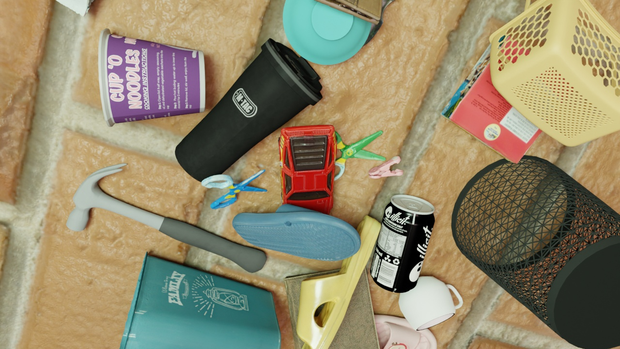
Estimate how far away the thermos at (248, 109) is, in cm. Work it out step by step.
Opposite edges: (303, 59), (199, 181)
Actual span across the line of sight ≈ 22.5 cm
Span in the image = √((303 - 199)² + (181 - 59)²) = 160 px
Focal length ≈ 440 px
Depth = focal length · actual span / span in the image = 440 · 22.5 / 160 = 61.9 cm
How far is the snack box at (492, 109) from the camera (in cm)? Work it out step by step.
Opposite edges: (464, 79), (540, 133)
Actual span across the line of sight ≈ 14.3 cm
Span in the image = √((540 - 464)² + (133 - 79)²) = 93 px
Depth = focal length · actual span / span in the image = 440 · 14.3 / 93 = 67.7 cm
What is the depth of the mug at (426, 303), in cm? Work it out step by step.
Opposite edges: (406, 319), (453, 286)
Actual span across the line of sight ≈ 10.1 cm
Span in the image = √((453 - 406)² + (319 - 286)²) = 57 px
Depth = focal length · actual span / span in the image = 440 · 10.1 / 57 = 78.0 cm
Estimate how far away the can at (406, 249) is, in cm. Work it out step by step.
Opposite edges: (415, 196), (389, 291)
Actual span across the line of sight ≈ 16.1 cm
Span in the image = √((415 - 389)² + (291 - 196)²) = 98 px
Depth = focal length · actual span / span in the image = 440 · 16.1 / 98 = 72.3 cm
